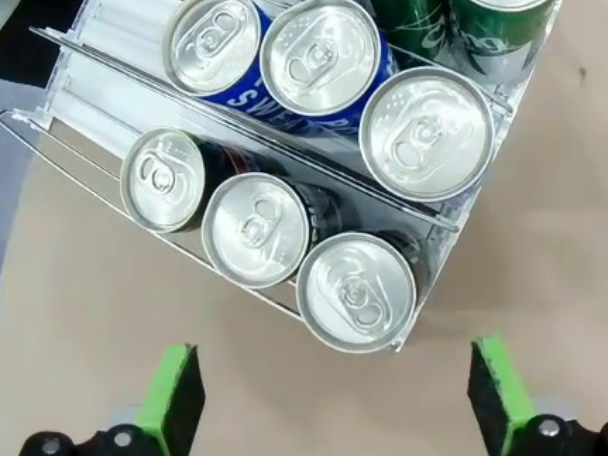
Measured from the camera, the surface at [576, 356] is 295 millimeters away.
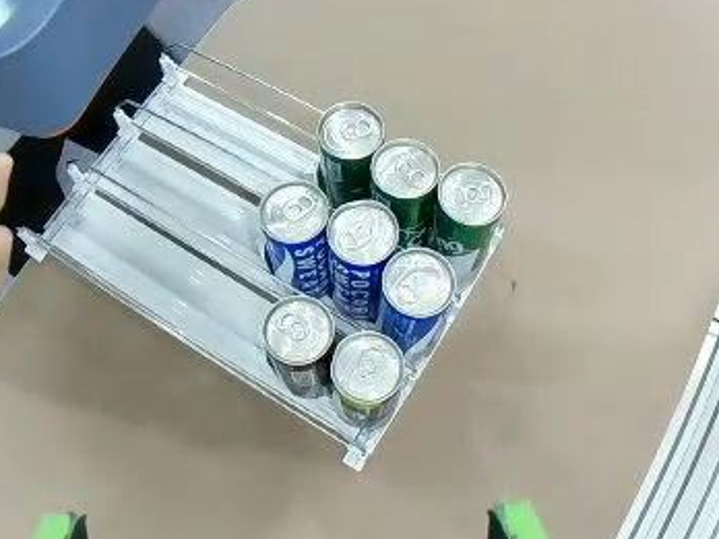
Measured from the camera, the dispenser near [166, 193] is 692 millimeters away.
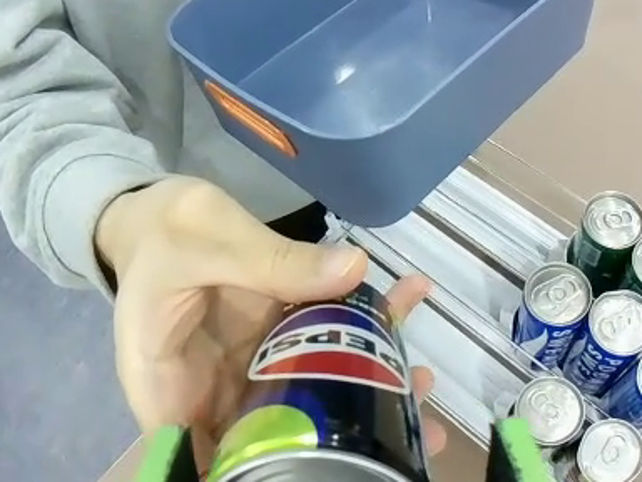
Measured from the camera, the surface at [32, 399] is 1623 millimeters away.
